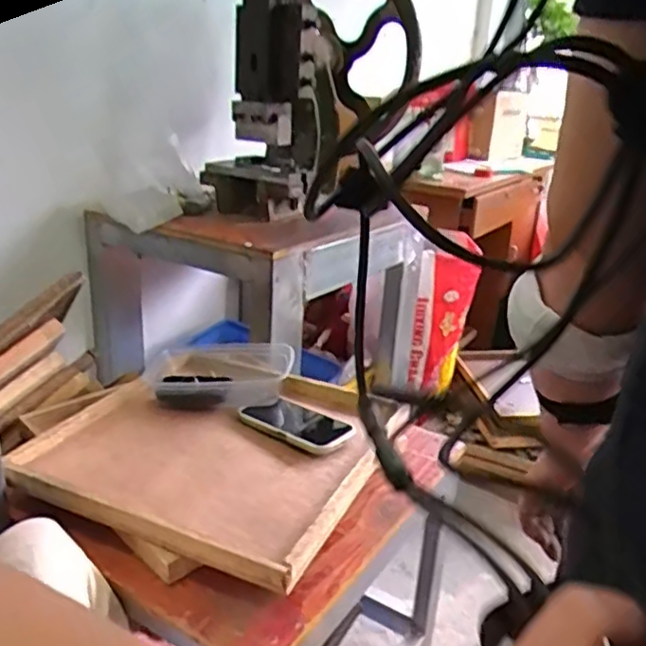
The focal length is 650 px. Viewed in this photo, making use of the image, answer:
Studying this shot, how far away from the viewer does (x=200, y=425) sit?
92.3 cm

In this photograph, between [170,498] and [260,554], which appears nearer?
[260,554]

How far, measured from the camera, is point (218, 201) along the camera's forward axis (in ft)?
4.31

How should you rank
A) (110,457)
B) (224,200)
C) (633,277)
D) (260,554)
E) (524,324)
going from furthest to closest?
(224,200)
(110,457)
(260,554)
(524,324)
(633,277)

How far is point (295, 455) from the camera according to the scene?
0.86 m

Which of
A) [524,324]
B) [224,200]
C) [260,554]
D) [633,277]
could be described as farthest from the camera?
[224,200]

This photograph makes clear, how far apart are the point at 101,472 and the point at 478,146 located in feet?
6.06

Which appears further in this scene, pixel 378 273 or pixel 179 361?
pixel 378 273

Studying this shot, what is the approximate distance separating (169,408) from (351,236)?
490mm

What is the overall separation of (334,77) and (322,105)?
0.210ft

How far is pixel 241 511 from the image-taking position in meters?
0.73

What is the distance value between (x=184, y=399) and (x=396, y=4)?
0.87m

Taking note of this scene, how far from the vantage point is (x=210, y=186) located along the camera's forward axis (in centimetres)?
127.3

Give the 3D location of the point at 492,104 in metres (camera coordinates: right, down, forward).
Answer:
(0.557, -0.719, 2.152)

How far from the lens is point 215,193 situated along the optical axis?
50.94 inches

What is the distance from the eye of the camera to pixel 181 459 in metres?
0.83

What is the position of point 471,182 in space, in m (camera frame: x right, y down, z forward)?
(0.422, -0.400, 1.858)

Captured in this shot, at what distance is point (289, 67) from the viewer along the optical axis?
3.991ft

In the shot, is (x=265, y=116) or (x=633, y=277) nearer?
(x=633, y=277)

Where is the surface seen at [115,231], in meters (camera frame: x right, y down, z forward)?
(-0.380, -0.167, 1.183)

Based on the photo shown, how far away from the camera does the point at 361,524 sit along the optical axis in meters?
0.79

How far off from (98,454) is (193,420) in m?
0.14

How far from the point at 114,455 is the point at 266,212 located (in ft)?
1.98
